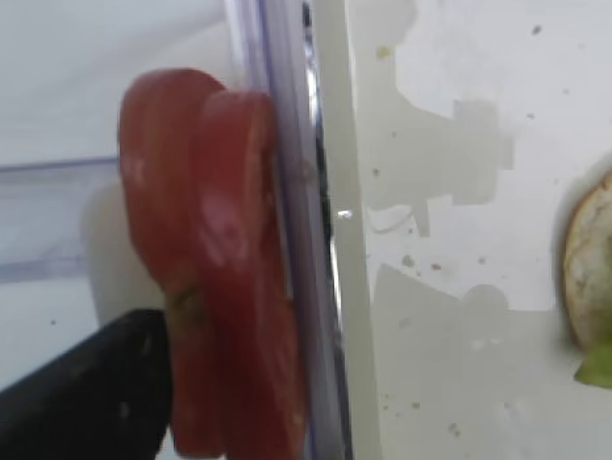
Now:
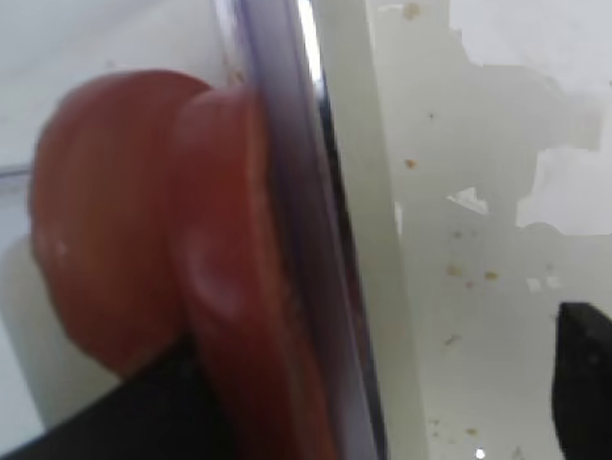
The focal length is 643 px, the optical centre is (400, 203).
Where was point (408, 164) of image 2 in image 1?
[374, 172]
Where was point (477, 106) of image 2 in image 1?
[428, 127]
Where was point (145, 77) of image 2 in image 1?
[193, 78]
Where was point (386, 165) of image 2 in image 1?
[356, 171]
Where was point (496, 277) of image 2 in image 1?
[440, 268]
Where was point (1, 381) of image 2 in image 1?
[9, 352]
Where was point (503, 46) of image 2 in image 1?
[449, 83]
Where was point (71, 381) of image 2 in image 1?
[126, 294]
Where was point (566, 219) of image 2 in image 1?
[495, 220]
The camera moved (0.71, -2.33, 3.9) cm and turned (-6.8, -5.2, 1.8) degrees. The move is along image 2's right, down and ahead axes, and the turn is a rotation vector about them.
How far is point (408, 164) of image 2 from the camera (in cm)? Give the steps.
Same point in image 1: (374, 172)
Lens distortion: small
With the camera's turn undone = (374, 172) rotated by (6.8, 5.2, -1.8) degrees = (430, 95)
Disparity in y = 95 - 164 = -69 px
Pixels from centre = 95 - 203 = -108 px
Depth = (focal length * move down - pixels from centre * move ahead) / disparity = (643 * (-2.33) - (-108) * 3.9) / (-69) = (-1498.19 - (-421.2)) / (-69) = -1076.99 / (-69) = 15.6 cm
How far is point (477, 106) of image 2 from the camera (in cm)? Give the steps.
Same point in image 1: (428, 127)
Lens distortion: small
With the camera's turn undone = (428, 127) rotated by (6.8, 5.2, -1.8) degrees = (484, 45)
Disparity in y = 45 - 106 = -61 px
Pixels from centre = 45 - 203 = -158 px
Depth = (focal length * move down - pixels from centre * move ahead) / disparity = (643 * (-2.33) - (-158) * 3.9) / (-61) = (-1498.19 - (-616.2)) / (-61) = -881.99 / (-61) = 14.5 cm
